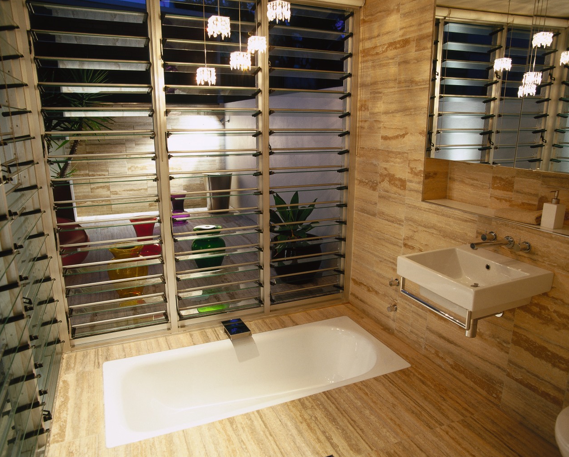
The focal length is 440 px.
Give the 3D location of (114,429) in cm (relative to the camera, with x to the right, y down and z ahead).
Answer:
(-83, 99, 217)

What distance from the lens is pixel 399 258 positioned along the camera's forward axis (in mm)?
2312

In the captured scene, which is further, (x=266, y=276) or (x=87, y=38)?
(x=266, y=276)

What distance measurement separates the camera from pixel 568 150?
75.0 inches

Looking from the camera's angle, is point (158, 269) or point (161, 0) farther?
point (158, 269)

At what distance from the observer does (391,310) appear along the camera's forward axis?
120 inches

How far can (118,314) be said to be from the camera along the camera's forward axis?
124 inches

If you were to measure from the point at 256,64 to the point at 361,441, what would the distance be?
2424 millimetres

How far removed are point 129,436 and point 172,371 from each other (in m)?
0.68

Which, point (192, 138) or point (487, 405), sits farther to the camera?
point (192, 138)

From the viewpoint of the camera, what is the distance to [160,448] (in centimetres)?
206

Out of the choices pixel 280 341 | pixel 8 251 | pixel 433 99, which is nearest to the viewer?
pixel 8 251

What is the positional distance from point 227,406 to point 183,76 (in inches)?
84.7

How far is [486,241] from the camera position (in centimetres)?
229

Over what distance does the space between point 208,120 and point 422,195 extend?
1.49 meters

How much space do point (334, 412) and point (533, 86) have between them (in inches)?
73.4

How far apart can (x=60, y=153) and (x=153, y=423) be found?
1.70 meters

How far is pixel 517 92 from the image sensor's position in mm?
2144

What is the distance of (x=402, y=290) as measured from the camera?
244 cm

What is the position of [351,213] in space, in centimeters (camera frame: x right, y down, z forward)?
(53, -12, 351)

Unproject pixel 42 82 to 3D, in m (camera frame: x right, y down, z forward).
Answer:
(-1.38, -0.83, 2.54)

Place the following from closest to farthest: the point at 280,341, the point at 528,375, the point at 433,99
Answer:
the point at 528,375 < the point at 433,99 < the point at 280,341

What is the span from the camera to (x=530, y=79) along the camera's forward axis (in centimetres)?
206
